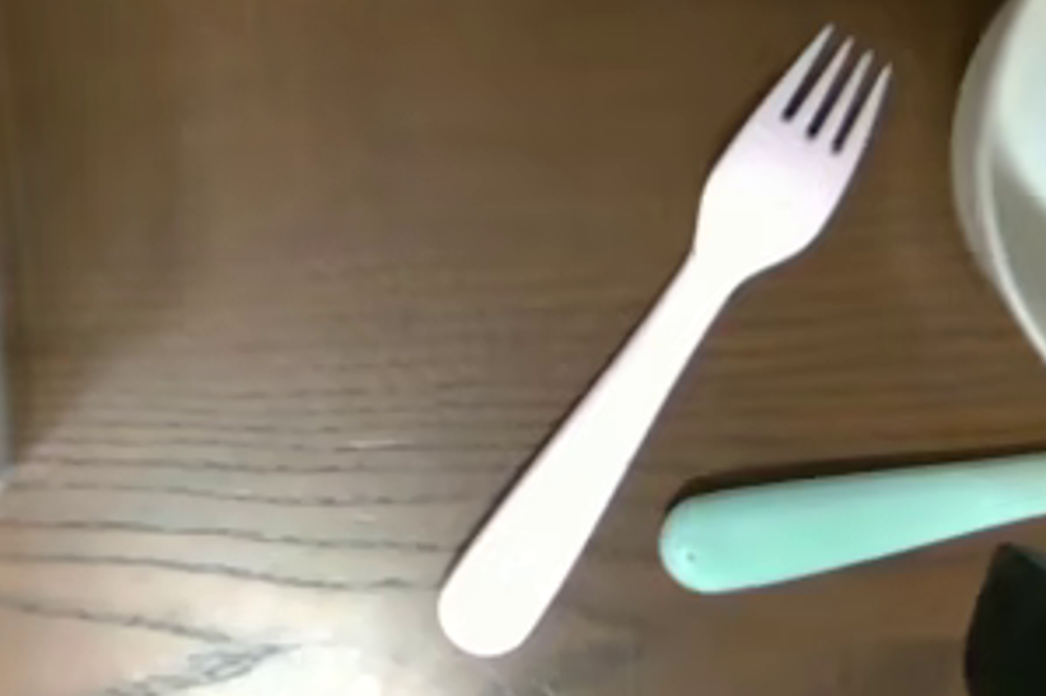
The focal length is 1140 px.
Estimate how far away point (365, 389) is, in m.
0.261
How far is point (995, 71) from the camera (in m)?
0.206
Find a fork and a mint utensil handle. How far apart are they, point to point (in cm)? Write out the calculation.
Fork: at (788, 162), depth ≈ 23.9 cm
Mint utensil handle: at (750, 536), depth ≈ 25.1 cm
Gap in the image plane ≈ 8.3 cm
Depth gap = 25.1 − 23.9 = 1.2 cm
Distance = √(gap in the image plane² + depth gap²) = √(8.3² + 1.2²) = 8.4 cm
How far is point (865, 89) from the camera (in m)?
0.246
